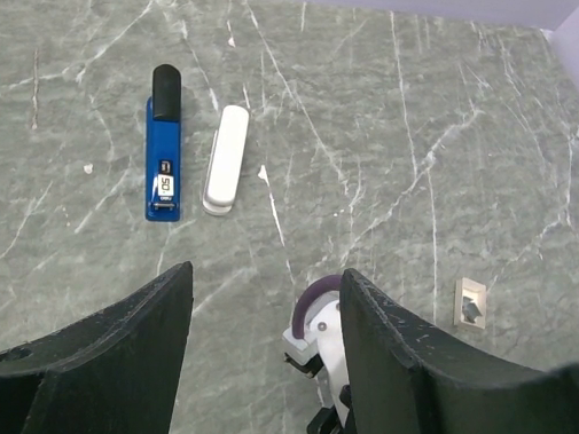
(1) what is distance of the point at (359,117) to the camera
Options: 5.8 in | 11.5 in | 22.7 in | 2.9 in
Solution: 22.7 in
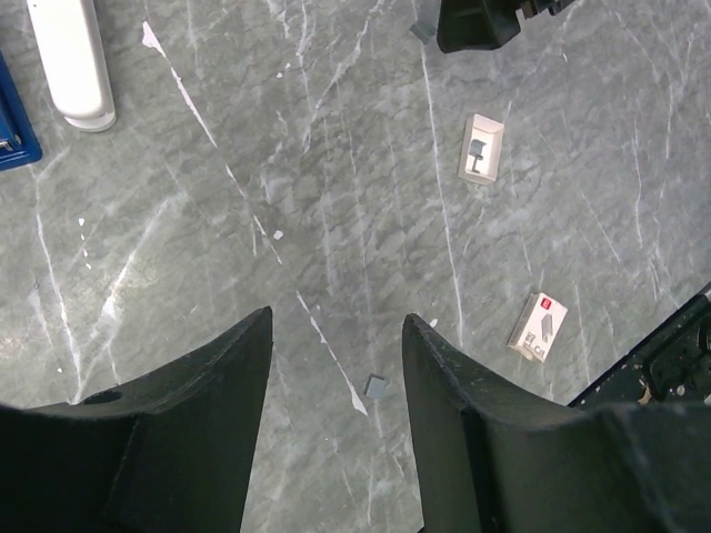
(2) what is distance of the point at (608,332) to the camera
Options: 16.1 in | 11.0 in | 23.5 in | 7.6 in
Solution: 16.1 in
